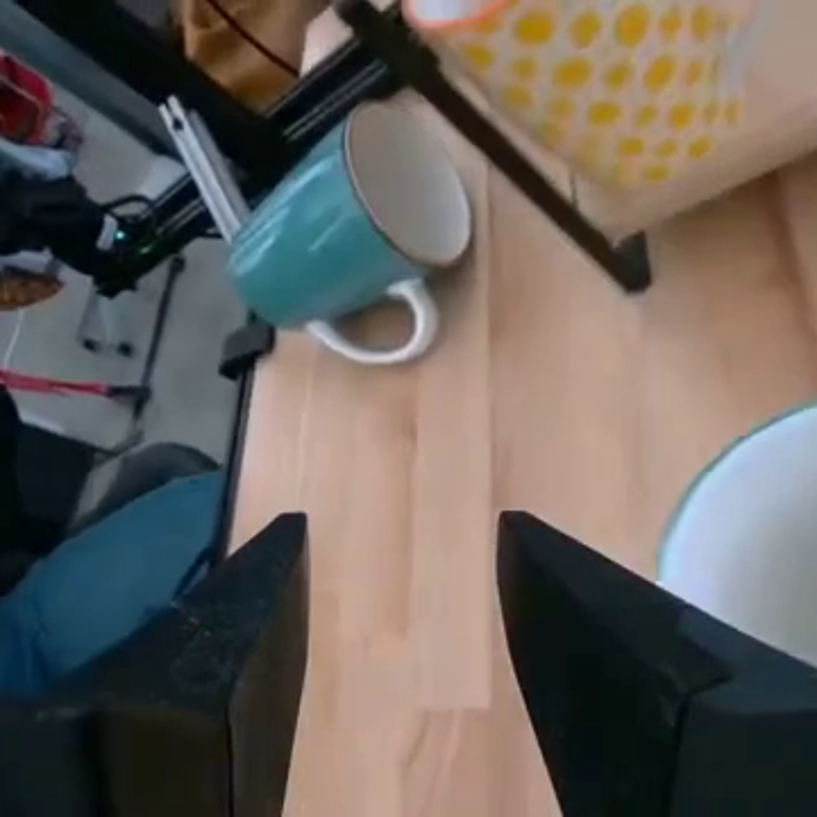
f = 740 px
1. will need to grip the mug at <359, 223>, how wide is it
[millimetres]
130 millimetres
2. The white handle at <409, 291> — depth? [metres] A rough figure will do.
0.39 metres
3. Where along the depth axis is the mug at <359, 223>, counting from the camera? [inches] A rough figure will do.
14 inches
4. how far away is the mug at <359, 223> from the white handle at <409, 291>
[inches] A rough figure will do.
2 inches
